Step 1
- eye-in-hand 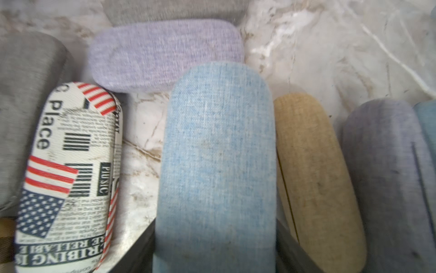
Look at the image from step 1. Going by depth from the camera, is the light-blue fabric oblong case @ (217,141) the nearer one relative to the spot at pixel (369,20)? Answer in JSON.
{"answer": true}

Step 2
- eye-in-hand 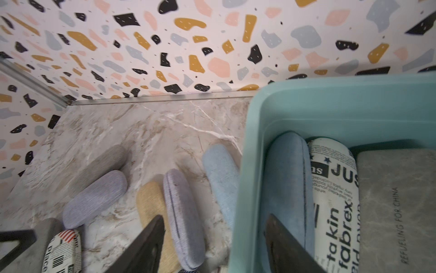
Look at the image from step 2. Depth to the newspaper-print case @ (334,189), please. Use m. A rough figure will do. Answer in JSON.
{"answer_m": 0.17}

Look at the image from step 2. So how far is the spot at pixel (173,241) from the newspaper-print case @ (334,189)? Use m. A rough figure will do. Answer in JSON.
{"answer_m": 0.23}

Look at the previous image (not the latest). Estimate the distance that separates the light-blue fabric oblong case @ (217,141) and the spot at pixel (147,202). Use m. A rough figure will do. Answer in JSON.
{"answer_m": 0.12}

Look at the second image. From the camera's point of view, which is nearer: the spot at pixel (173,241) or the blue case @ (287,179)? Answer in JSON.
{"answer": "blue case @ (287,179)"}

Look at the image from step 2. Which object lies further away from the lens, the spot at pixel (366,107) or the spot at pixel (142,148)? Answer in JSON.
{"answer": "spot at pixel (142,148)"}

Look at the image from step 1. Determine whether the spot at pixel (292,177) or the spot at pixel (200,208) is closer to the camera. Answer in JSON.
{"answer": "spot at pixel (200,208)"}

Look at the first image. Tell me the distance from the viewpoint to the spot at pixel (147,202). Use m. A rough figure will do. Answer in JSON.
{"answer_m": 0.16}

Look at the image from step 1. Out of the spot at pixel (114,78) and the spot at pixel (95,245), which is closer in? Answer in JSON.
{"answer": "spot at pixel (95,245)"}

